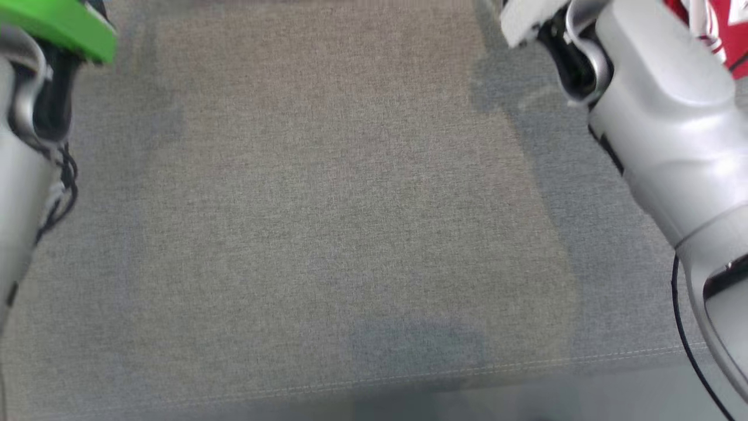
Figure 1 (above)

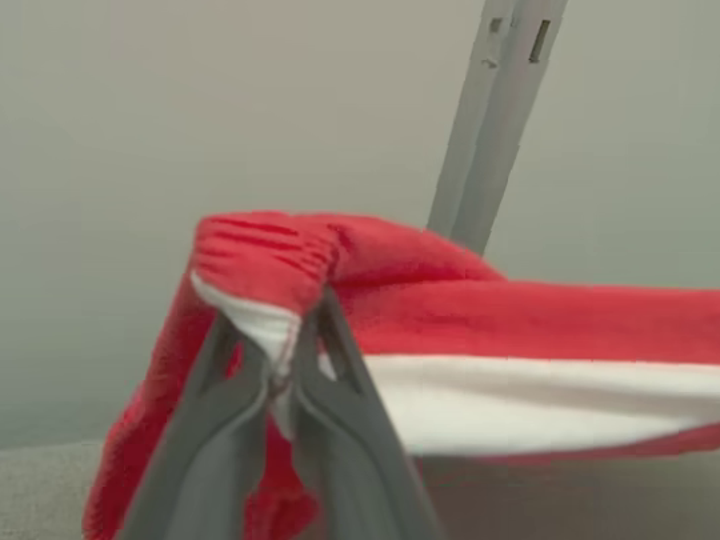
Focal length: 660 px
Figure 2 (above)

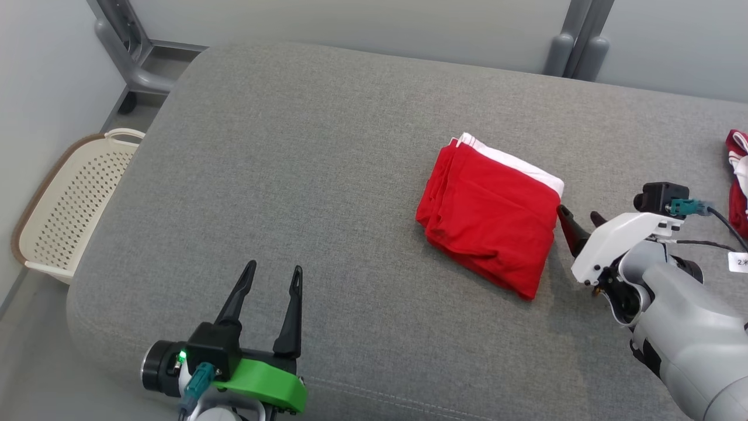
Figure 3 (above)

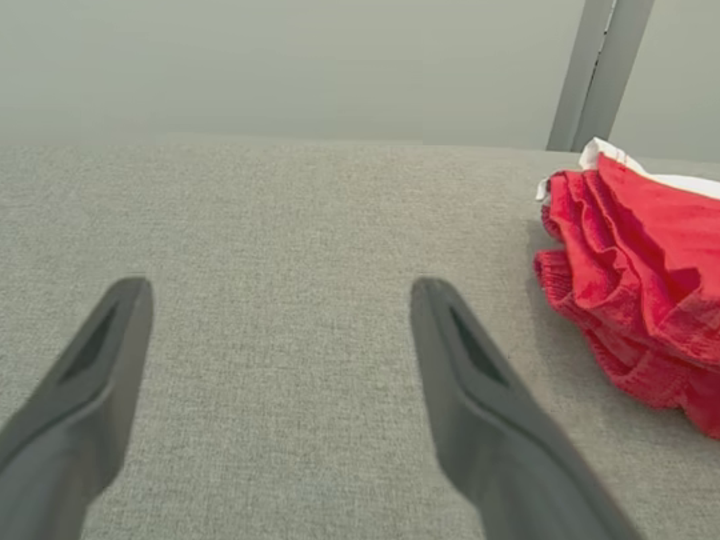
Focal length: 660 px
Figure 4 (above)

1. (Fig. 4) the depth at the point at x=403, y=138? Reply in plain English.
Maybe 0.834 meters.
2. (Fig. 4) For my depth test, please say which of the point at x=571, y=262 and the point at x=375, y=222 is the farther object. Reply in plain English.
The point at x=375, y=222 is more distant.
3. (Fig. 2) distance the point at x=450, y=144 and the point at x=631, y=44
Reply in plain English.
roughly 0.160 meters
